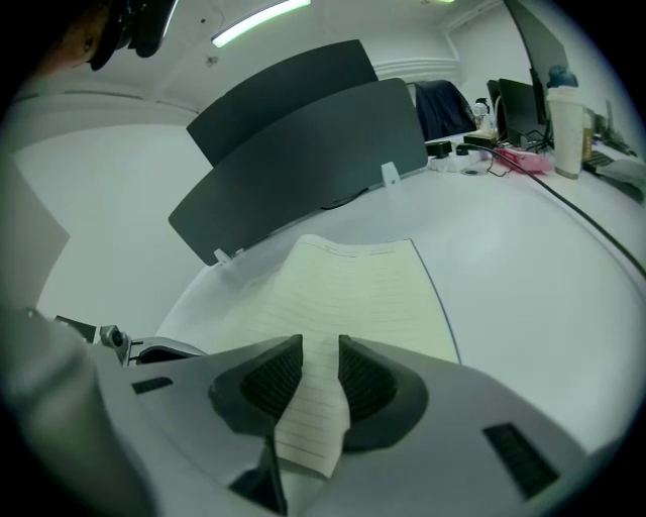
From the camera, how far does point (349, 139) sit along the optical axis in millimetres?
293

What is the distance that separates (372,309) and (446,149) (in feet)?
1.47

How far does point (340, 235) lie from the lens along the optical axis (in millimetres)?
273

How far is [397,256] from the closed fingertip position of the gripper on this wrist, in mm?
131

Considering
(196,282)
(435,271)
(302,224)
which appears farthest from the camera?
(196,282)

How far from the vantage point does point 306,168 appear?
0.33m

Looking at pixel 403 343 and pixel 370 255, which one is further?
pixel 370 255

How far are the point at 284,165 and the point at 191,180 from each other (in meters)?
1.01

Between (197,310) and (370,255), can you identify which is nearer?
(370,255)

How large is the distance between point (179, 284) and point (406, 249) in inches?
37.65

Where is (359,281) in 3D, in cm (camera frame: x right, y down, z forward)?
(4.4, 2.0, 16.9)

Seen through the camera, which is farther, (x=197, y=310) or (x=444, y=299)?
(x=197, y=310)

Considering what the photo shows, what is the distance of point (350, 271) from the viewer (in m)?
0.19

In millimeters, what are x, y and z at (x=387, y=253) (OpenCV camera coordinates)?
(83, -12, 182)

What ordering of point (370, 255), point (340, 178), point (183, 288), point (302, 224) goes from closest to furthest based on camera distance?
point (370, 255)
point (340, 178)
point (302, 224)
point (183, 288)

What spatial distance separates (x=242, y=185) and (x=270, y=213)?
0.11 m

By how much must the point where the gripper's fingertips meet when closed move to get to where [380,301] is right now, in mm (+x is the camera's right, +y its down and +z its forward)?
(63, -17, 31)

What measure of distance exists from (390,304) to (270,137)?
0.41 meters

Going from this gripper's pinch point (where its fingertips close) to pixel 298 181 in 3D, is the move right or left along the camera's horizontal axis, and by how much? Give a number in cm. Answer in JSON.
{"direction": "left", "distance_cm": 5.0}

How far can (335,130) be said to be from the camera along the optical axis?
28.1 centimetres

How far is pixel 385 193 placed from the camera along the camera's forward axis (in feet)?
1.09

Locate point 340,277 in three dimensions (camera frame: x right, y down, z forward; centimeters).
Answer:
(2.4, 1.7, 18.5)

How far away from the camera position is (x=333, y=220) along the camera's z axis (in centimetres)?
34.3

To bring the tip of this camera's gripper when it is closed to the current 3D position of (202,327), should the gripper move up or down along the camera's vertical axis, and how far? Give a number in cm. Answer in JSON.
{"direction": "down", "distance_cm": 8.1}

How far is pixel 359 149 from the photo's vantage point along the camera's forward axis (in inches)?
12.08

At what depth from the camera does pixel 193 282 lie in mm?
584

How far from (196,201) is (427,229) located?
566 millimetres
